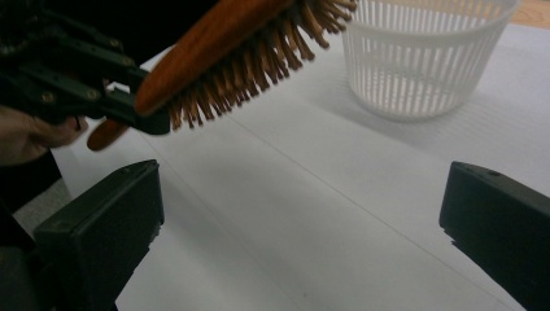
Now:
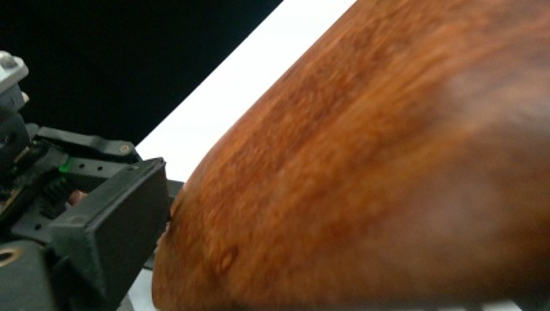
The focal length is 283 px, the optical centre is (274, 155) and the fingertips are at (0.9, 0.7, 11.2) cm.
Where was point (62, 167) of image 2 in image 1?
[62, 41]
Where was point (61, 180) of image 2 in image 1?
[58, 50]
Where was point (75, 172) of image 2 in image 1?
[72, 46]
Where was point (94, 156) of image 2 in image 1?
[88, 40]
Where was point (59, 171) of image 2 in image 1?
[58, 42]
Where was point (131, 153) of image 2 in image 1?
[118, 47]
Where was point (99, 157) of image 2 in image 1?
[92, 42]
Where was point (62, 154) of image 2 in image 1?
[63, 31]
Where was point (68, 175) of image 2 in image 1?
[65, 48]
